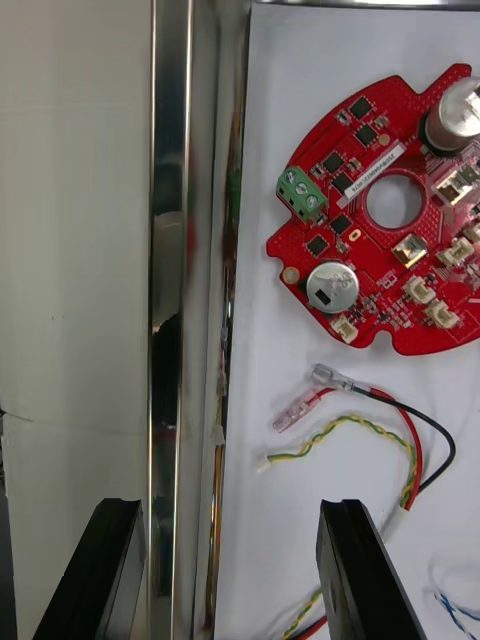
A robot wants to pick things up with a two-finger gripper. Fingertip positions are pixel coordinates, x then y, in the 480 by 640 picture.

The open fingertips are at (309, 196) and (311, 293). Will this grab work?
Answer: No

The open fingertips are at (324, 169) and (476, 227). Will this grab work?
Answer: No

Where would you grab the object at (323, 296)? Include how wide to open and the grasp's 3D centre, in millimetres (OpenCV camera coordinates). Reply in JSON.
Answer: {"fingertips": [[293, 328], [370, 241]], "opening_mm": 38, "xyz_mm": [33, -11, 133]}

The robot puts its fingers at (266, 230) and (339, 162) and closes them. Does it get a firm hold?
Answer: Yes

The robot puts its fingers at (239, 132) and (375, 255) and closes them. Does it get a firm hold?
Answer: No

